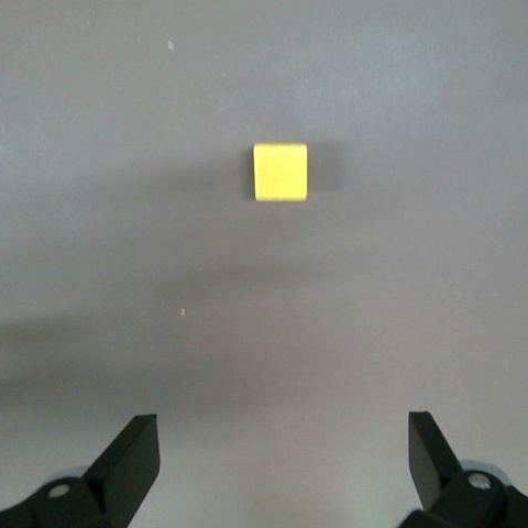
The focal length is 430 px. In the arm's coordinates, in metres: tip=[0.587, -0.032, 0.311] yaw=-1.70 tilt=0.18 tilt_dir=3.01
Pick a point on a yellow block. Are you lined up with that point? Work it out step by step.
Yellow block: at (281, 162)
Going straight down, the gripper lands at: (298, 235)
Offset right in the image ≈ -0.014 m
Offset up in the image ≈ 0.080 m
Image right, in the arm's axes = (cos(yaw), sin(yaw)) = (cos(-1.70), sin(-1.70)) = (-0.129, -0.992)
Image up, in the arm's axes = (-sin(yaw), cos(yaw)) = (0.992, -0.129)
Move = offset right × image right + offset up × image up = -0.014 × (-0.129, -0.992) + 0.080 × (0.992, -0.129) = (0.081, 0.004) m
Target = tip + move = (0.587, -0.032) + (0.081, 0.004) = (0.668, -0.028) m
Distance to move = √(0.081² + 0.004²) = 0.081 m
Lined up (within 0.02 m)? 0.081 ≥ 0.02, so no
